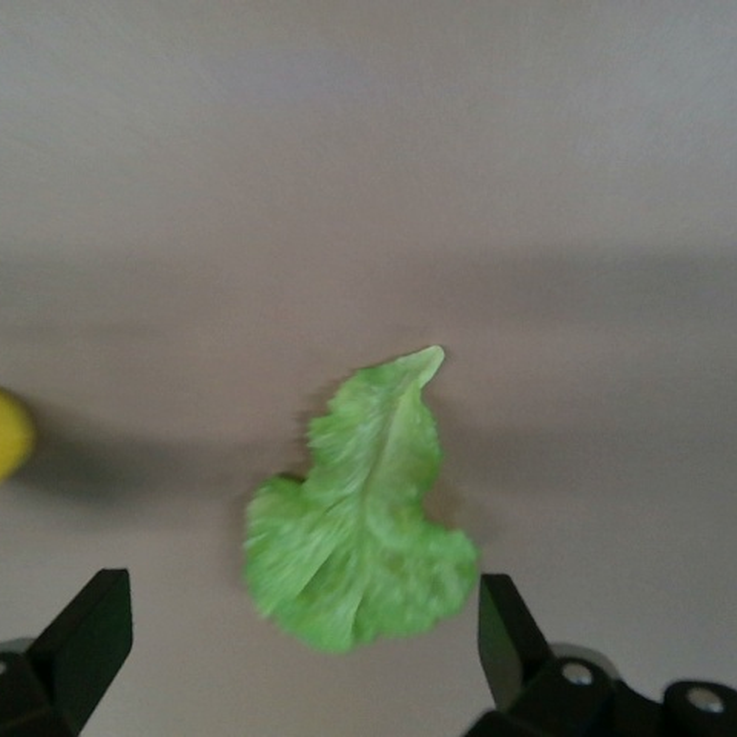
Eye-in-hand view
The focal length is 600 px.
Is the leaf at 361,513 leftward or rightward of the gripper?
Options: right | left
right
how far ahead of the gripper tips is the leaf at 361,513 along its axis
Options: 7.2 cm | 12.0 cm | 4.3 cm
12.0 cm
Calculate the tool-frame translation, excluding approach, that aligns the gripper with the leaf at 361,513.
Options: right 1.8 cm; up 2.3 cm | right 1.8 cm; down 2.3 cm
right 1.8 cm; down 2.3 cm
